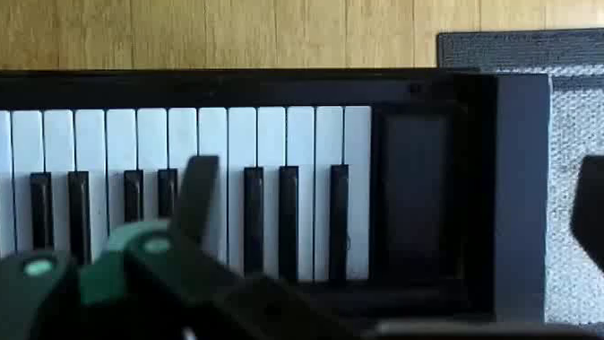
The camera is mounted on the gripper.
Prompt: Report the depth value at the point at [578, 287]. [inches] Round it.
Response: Approximately 56 inches.

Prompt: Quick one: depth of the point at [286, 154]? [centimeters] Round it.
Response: Approximately 53 centimeters.

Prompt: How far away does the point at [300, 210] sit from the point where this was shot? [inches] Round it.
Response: Approximately 21 inches.

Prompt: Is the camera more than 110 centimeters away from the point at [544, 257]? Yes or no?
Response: No.

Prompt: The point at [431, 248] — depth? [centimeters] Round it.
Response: Approximately 56 centimeters.

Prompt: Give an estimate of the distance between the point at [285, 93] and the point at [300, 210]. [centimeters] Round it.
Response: Approximately 10 centimeters.

